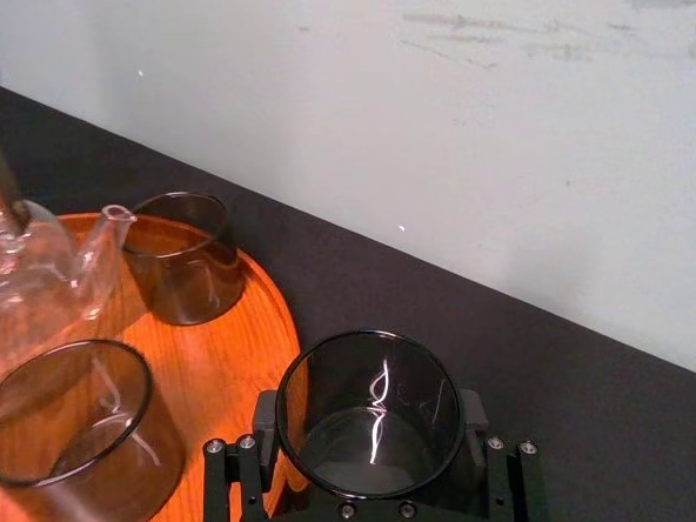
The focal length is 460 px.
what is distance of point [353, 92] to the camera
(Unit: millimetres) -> 322 mm
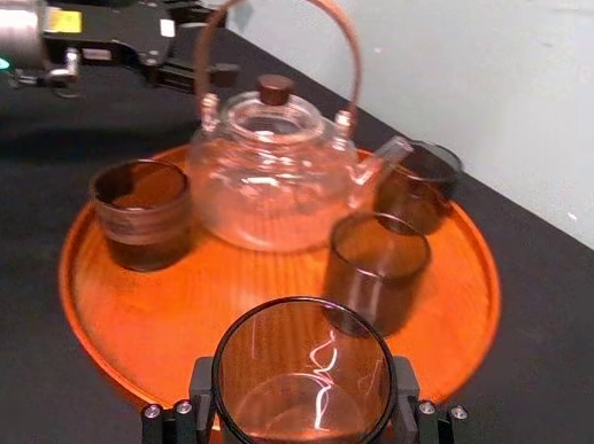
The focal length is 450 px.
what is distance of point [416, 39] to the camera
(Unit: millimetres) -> 529 mm
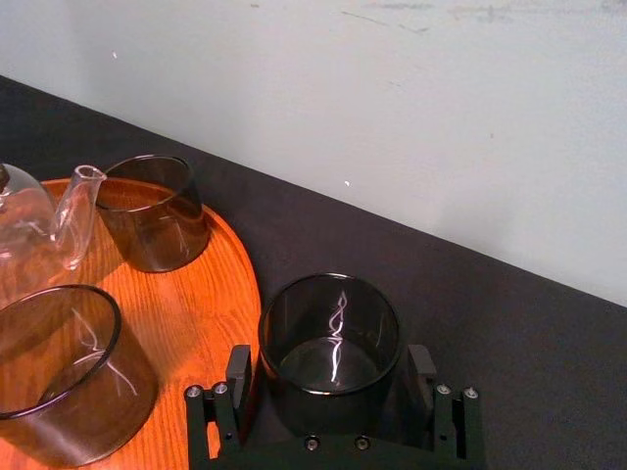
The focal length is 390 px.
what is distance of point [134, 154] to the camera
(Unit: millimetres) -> 426 mm
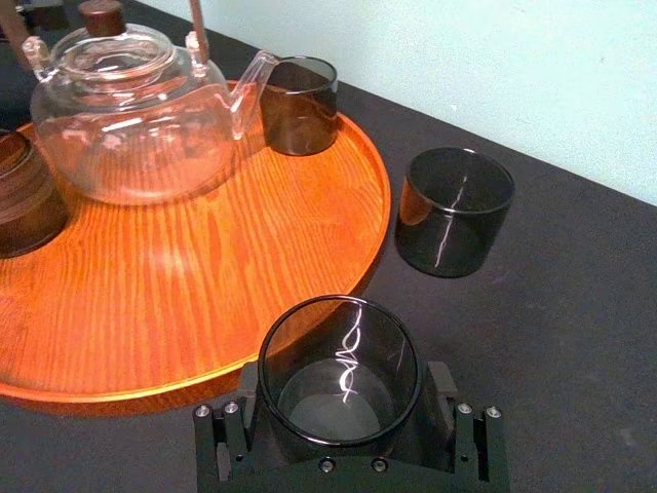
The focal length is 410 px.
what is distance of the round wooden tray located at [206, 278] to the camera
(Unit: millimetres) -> 258 mm
